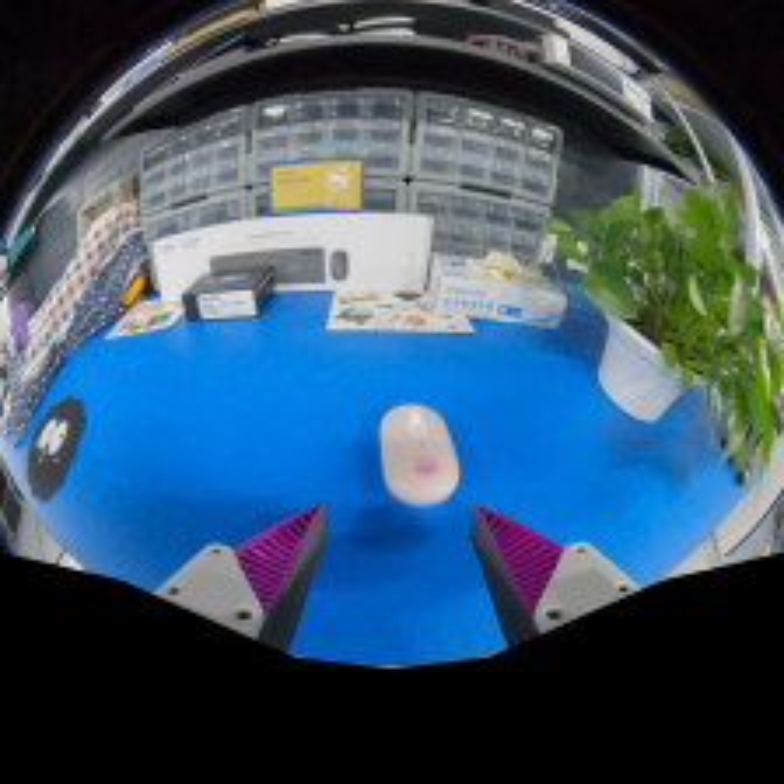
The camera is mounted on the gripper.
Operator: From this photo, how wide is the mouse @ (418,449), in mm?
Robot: Around 54 mm across.
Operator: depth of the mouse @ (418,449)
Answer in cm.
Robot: Its depth is about 23.2 cm.
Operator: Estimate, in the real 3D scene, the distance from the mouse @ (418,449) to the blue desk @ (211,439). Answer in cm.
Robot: 19.8 cm or so.
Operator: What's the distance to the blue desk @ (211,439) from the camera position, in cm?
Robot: Somewhere near 25.8 cm.
